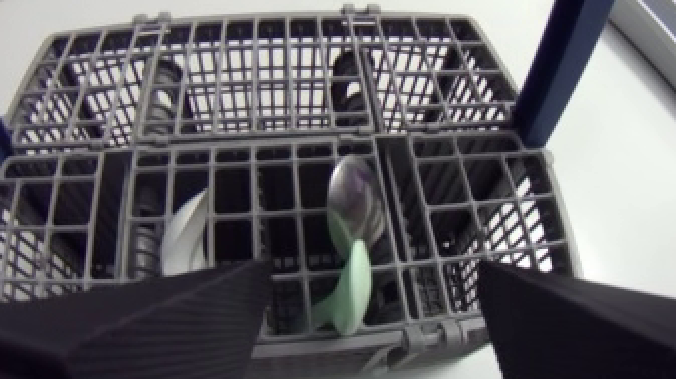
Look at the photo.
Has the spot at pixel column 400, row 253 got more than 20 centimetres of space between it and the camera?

Nope.

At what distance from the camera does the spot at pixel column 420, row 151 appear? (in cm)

Roughly 16.4 centimetres from the viewpoint.

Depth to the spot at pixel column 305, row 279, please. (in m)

I'd say 0.135 metres.

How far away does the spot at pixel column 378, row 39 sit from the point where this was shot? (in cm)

20.0 centimetres from the camera.

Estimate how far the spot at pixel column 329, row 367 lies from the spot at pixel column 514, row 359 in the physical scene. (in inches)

4.8 inches

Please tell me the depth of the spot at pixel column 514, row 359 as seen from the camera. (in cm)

It's 8.0 centimetres away.

